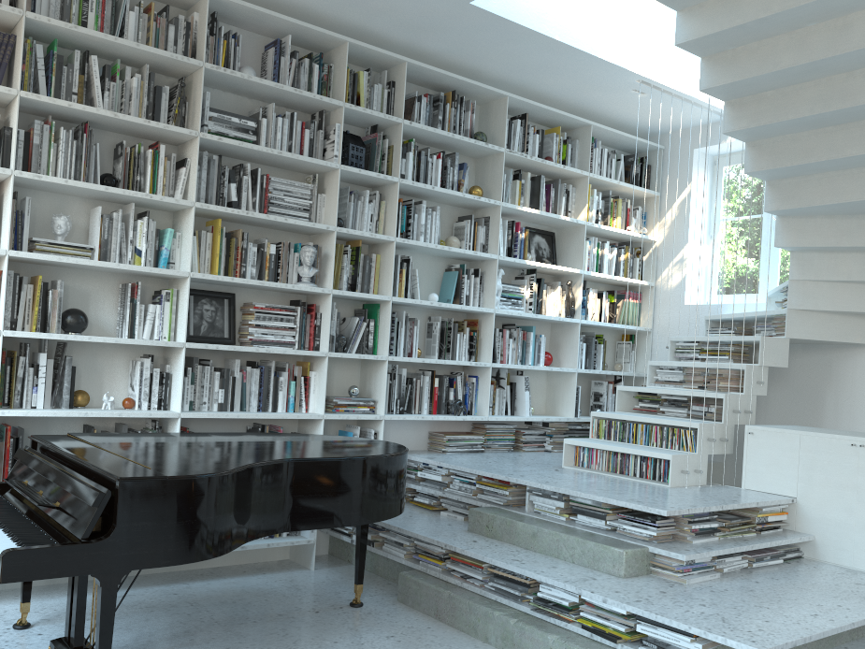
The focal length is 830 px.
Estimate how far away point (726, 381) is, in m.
5.14
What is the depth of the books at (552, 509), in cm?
443.7
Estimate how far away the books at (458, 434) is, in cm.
574.1
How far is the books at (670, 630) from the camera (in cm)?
319.6
